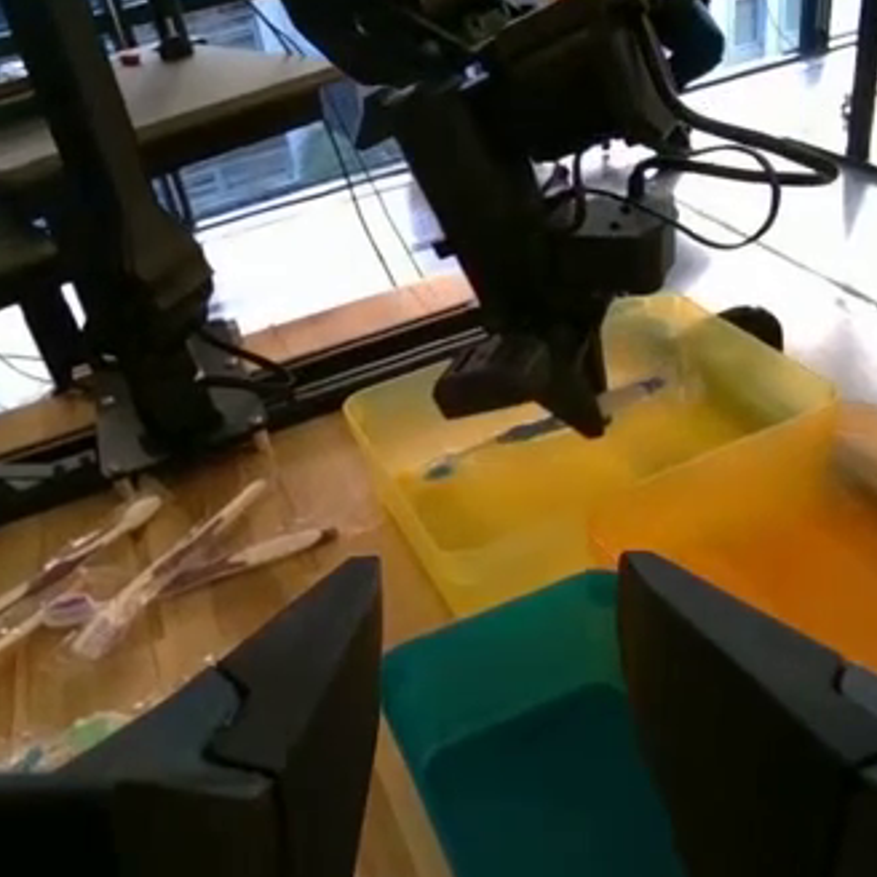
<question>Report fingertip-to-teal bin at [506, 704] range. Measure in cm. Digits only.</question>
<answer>32.9</answer>
